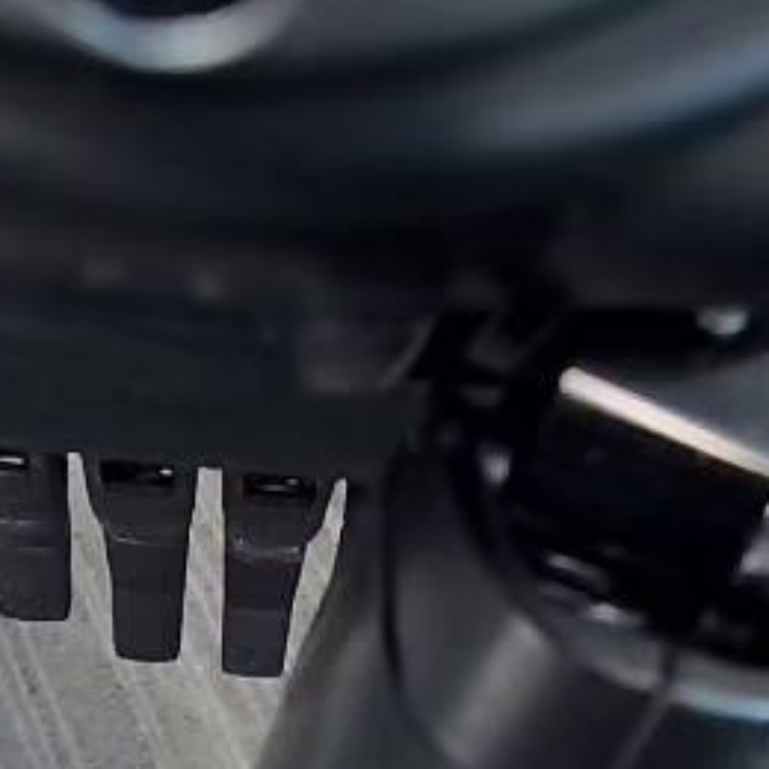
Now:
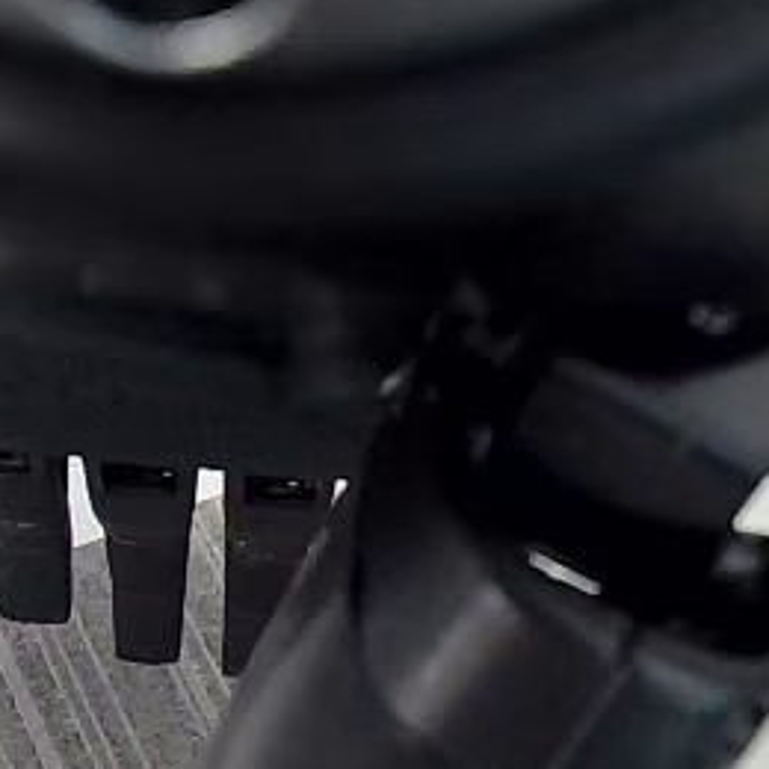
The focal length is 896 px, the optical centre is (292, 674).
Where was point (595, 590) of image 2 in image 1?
on the gripper
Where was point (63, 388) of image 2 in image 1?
on the gripper
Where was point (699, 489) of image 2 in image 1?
on the gripper
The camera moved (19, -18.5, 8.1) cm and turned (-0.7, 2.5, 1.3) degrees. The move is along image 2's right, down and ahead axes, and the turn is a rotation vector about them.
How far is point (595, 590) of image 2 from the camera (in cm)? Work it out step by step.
Same point in image 1: it moves with the camera, so can't triangulate
Estimated depth ≈ 5.1 cm
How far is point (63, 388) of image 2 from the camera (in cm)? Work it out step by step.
Same point in image 1: it moves with the camera, so can't triangulate
Estimated depth ≈ 6.7 cm
